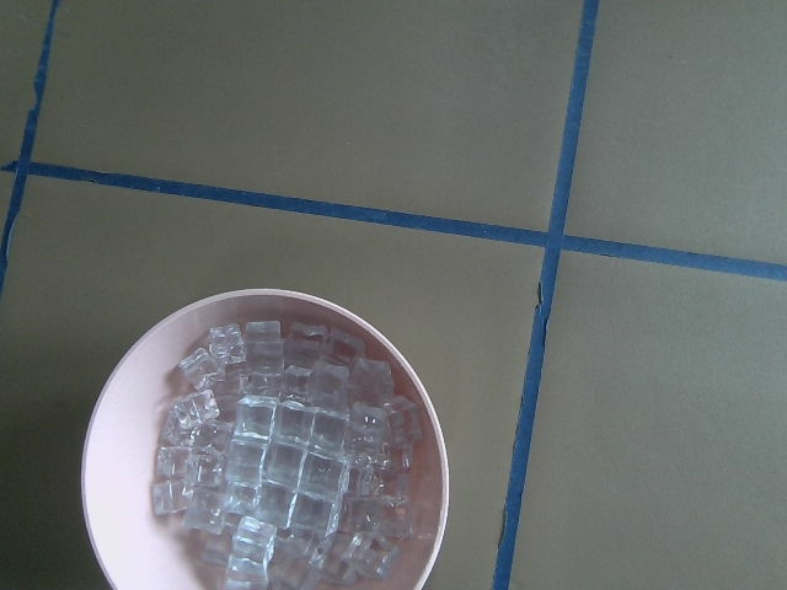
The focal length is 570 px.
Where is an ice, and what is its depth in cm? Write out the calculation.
Location: (170, 494)
Opposite edges: (170, 481), (170, 513)
Size in the image = 513 - 481 = 32 px
True size ≈ 2.0 cm
Depth = focal length · true size / size in the image = 570 · 2.0 / 32 = 35.6 cm
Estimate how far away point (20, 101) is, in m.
0.444
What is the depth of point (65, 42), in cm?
44.3
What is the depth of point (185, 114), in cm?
42.7
